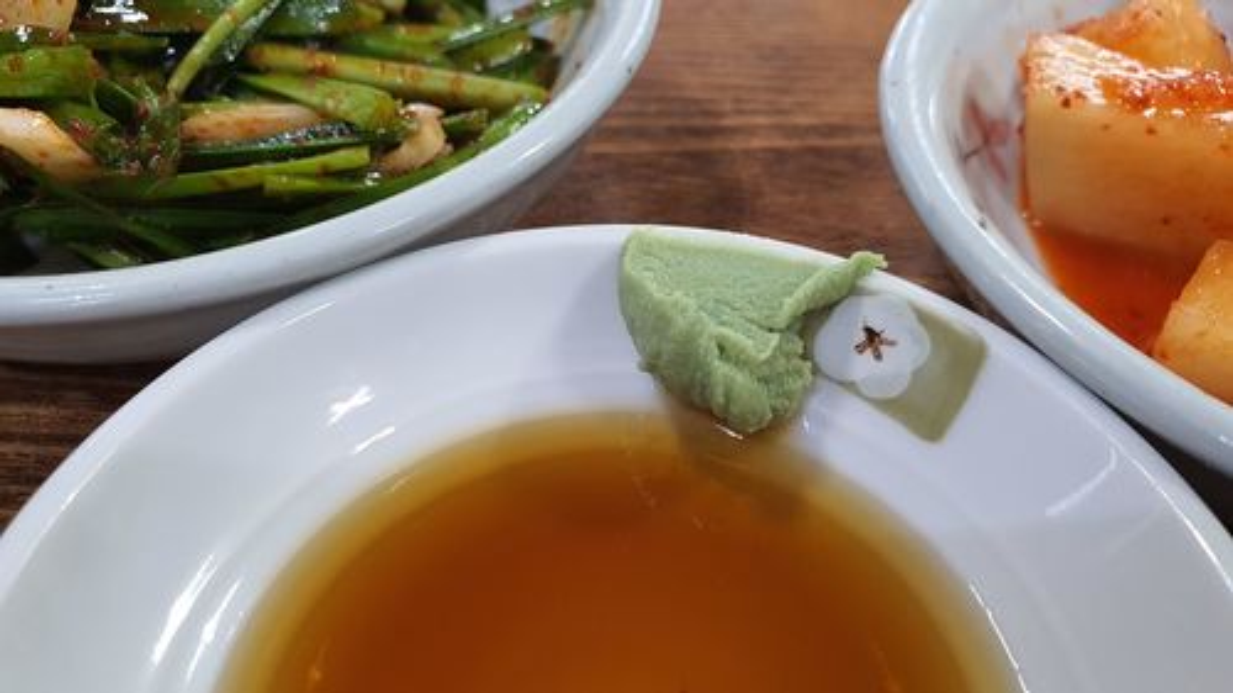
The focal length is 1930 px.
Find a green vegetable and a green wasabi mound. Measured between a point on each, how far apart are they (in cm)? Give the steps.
Green vegetable: at (400, 77), depth ≈ 25.7 cm
Green wasabi mound: at (728, 321), depth ≈ 22.2 cm
Offset across the image ≈ 5.3 cm
Depth offset = 25.7 − 22.2 = 3.5 cm
Distance = √(offset across the image² + depth offset²) = √(5.3² + 3.5²) = 6.4 cm
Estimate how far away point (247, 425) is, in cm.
21.8
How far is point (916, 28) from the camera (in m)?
0.255
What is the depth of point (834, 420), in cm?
23.0
